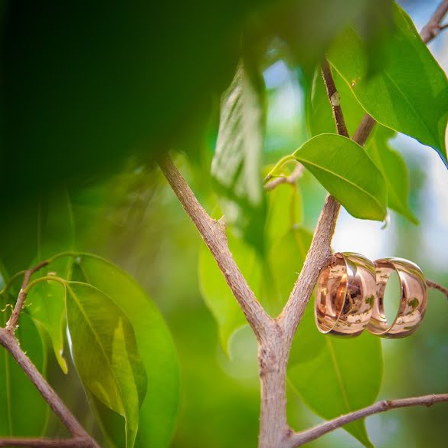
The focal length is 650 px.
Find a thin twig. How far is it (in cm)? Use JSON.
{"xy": [218, 250], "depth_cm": 15.3}
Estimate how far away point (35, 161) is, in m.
0.073
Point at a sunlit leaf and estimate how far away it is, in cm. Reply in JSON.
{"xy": [221, 288], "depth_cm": 22.5}
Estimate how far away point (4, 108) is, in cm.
7.4
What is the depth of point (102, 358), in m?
0.165
